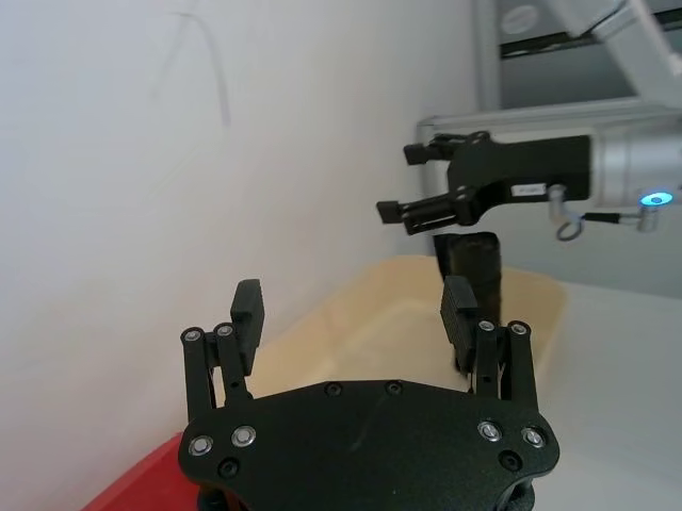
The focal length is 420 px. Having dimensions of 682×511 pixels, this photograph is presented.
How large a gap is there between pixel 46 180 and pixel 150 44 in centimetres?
15.1

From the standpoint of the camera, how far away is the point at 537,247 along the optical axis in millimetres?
755

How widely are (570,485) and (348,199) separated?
426 mm

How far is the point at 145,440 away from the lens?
1.420ft

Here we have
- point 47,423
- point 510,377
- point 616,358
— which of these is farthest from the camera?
point 616,358

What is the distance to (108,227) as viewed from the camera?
0.372 meters

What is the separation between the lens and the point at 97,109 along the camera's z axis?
1.145 ft

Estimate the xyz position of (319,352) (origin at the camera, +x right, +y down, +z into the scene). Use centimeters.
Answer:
(-2.8, 11.5, 52.2)

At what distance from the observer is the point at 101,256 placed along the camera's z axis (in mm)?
372

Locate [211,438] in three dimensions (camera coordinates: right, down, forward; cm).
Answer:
(-3.2, 4.3, 10.2)

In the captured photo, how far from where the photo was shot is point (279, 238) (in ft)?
1.731

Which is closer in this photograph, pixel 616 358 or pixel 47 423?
pixel 47 423

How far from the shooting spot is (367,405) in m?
0.109

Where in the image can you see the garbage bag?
[473, 276]

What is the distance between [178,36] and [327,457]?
0.416 m

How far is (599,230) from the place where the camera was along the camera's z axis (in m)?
0.678

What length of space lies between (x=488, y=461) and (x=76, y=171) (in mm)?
376

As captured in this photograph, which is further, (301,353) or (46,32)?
(301,353)
